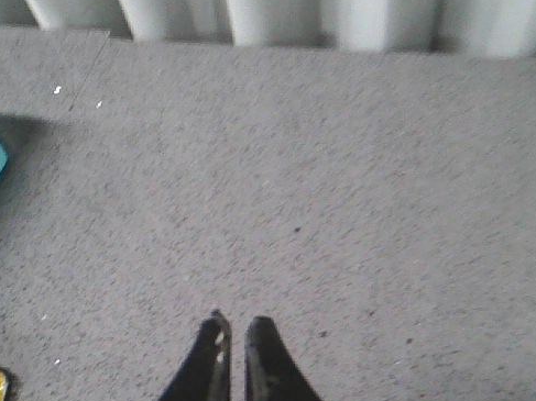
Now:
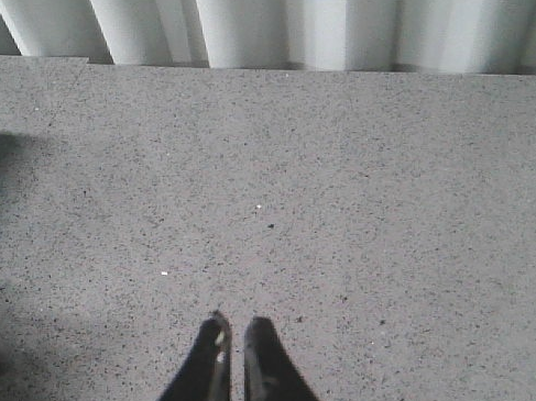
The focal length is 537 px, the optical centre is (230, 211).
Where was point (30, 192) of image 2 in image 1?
[51, 184]
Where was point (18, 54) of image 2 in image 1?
[36, 26]
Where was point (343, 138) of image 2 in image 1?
[376, 132]
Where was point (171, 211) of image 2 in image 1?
[193, 210]
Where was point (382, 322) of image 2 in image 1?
[409, 341]
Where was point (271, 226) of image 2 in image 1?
[297, 230]
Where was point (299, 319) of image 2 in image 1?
[323, 333]
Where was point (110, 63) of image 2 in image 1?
[131, 36]
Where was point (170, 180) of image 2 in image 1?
[192, 174]
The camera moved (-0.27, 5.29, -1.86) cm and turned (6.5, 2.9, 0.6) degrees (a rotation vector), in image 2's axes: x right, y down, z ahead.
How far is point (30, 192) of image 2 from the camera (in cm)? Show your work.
Same point in image 1: (51, 184)
Lens distortion: small
Corrected for the turn = (51, 184) rotated by (-6.5, -2.9, -0.6) degrees = (20, 247)
Disparity in y = 247 - 192 = 55 px
Pixels from centre = 247 - 211 = 36 px
Depth = (focal length × move down - pixels from centre × move ahead) / disparity = (537 × 5.29 - 36 × (-1.86)) / 55 = (2840.73 - (-66.96)) / 55 = 2907.69 / 55 = 52.9 cm
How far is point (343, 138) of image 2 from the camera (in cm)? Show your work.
Same point in image 1: (376, 132)
Lens distortion: small
Corrected for the turn = (376, 132) rotated by (-6.5, -2.9, -0.6) degrees = (345, 193)
Disparity in y = 193 - 138 = 55 px
Pixels from centre = 193 - 211 = -18 px
Depth = (focal length × move down - pixels from centre × move ahead) / disparity = (537 × 5.29 - (-18) × (-1.86)) / 55 = (2840.73 - 33.48) / 55 = 2807.25 / 55 = 51.0 cm
